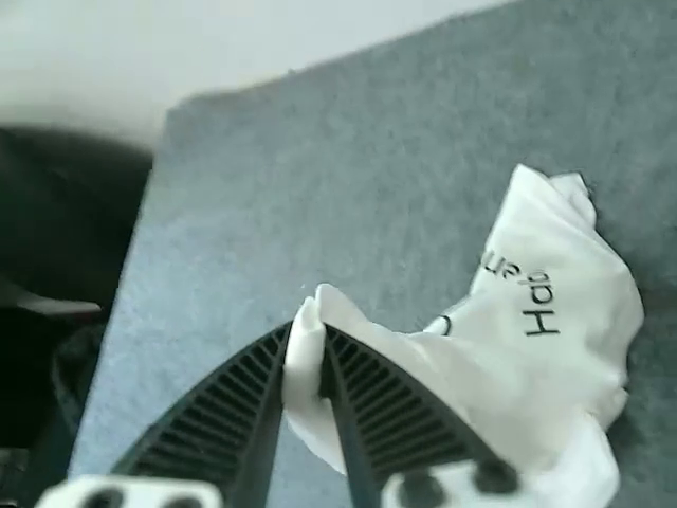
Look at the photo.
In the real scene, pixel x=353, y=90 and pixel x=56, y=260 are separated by 557 millimeters, point to point.
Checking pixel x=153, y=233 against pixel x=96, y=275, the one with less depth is pixel x=153, y=233.
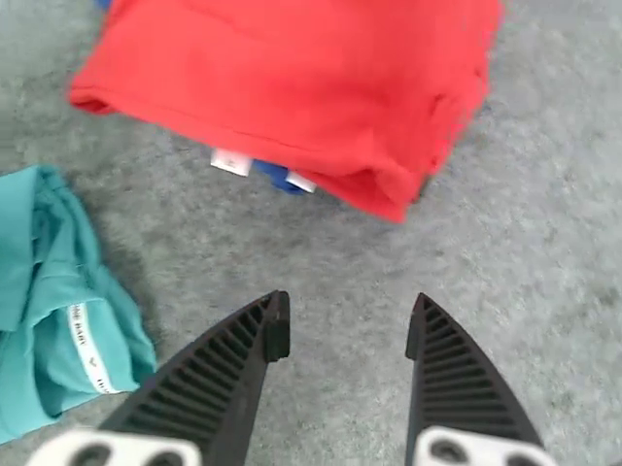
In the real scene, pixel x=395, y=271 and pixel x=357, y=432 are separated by 99 millimeters, point to point.
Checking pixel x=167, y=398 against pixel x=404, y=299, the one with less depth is pixel x=167, y=398.
